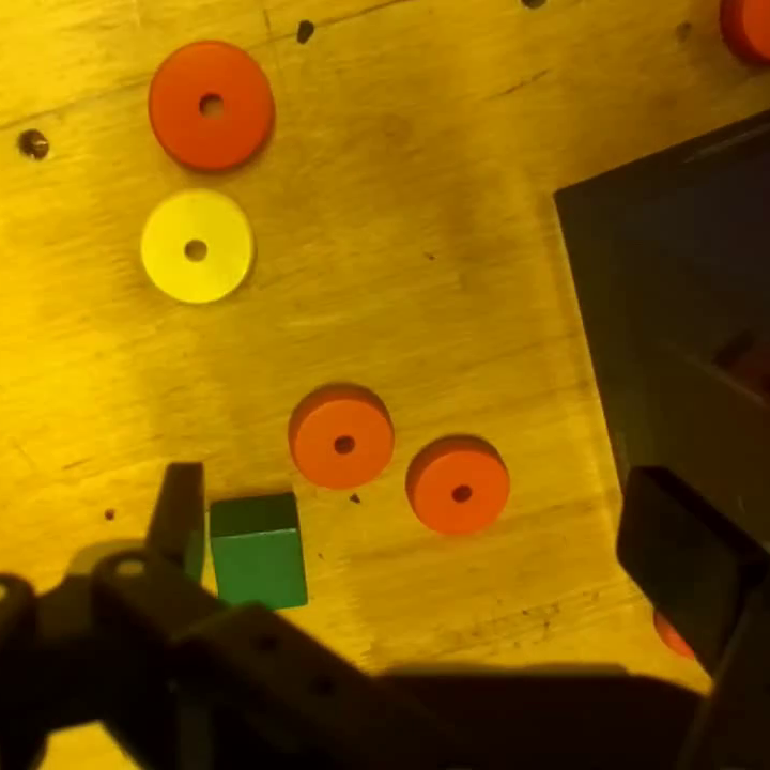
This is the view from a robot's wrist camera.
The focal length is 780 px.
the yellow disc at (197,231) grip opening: 0.04 m
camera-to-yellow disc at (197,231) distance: 0.25 m
